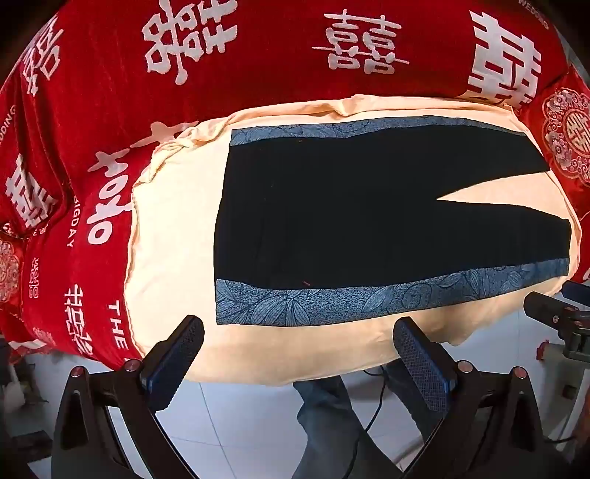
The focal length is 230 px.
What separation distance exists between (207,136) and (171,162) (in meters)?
0.094

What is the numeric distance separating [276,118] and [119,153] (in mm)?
397

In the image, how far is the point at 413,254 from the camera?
0.939 ft

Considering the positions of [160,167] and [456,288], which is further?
[160,167]

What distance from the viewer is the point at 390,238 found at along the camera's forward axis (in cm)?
29.8

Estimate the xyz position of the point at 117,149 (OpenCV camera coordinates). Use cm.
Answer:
(-43.4, -24.8, 38.4)

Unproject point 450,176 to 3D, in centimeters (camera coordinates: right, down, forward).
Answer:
(27.2, -13.2, 32.1)

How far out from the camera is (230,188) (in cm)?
35.3

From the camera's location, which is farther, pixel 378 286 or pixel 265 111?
pixel 265 111

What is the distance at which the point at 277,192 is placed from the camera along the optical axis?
13.37 inches

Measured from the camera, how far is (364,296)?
11.13 inches

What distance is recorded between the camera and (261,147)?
1.224 ft

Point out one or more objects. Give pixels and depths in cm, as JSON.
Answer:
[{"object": "cream sheet", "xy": [173, 228], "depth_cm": 35.9}]

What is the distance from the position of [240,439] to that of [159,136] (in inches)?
45.52

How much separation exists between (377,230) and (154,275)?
369 millimetres

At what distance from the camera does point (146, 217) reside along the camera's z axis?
1.226 feet

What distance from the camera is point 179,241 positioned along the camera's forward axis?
351mm
